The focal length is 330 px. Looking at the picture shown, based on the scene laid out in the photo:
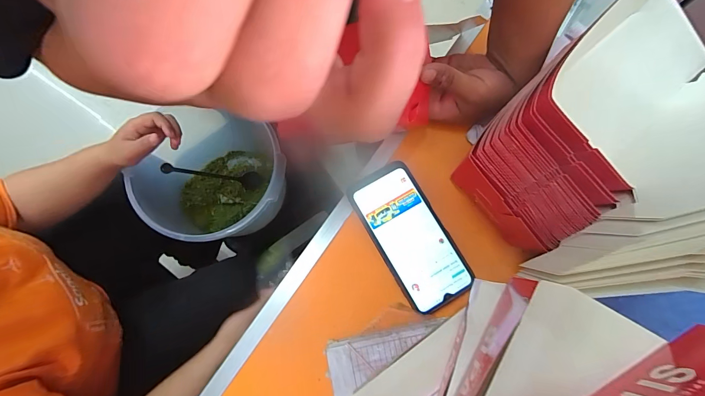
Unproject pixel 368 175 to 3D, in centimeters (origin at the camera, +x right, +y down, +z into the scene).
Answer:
(1.9, -2.7, 39.7)

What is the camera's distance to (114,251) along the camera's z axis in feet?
2.38

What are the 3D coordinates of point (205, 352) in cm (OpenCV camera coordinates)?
(-20.4, 21.5, 46.4)

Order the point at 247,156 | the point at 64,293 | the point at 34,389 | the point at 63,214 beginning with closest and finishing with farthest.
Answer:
the point at 34,389 < the point at 64,293 < the point at 63,214 < the point at 247,156

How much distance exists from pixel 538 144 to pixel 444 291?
0.18 metres

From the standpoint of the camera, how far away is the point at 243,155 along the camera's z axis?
2.547ft

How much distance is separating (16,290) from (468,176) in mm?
547

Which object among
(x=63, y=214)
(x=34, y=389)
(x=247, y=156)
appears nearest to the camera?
(x=34, y=389)

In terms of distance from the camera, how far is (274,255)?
1.724 feet

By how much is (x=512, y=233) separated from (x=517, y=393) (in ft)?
0.74

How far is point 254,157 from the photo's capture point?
2.550 ft

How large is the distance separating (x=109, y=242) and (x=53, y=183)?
24.2cm

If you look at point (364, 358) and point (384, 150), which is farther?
point (384, 150)

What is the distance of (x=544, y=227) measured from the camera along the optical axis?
318 mm

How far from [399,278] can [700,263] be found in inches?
9.17

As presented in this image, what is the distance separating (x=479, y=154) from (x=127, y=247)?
0.78 m

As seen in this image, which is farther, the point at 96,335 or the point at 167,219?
the point at 167,219

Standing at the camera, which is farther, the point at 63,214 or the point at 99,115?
the point at 63,214

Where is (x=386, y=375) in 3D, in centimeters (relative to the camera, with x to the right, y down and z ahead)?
(3.0, 15.7, 29.5)

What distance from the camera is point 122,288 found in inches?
28.26

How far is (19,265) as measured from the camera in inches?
16.89

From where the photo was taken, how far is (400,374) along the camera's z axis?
29.3 cm

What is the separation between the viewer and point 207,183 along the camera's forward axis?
72.3cm
